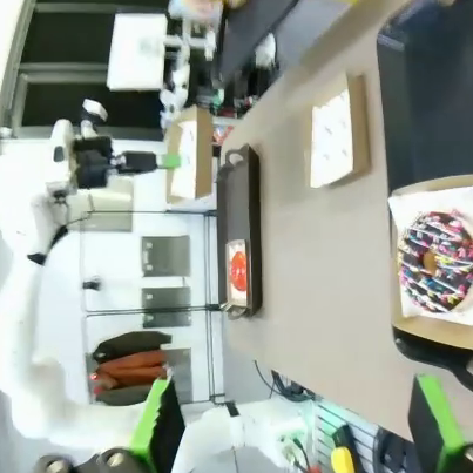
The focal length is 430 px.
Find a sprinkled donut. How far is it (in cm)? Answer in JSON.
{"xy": [437, 247], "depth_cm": 36.4}
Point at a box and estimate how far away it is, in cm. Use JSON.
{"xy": [191, 132], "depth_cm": 60.4}
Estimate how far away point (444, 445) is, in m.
0.096
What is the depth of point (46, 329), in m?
3.671
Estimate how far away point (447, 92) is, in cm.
38.9
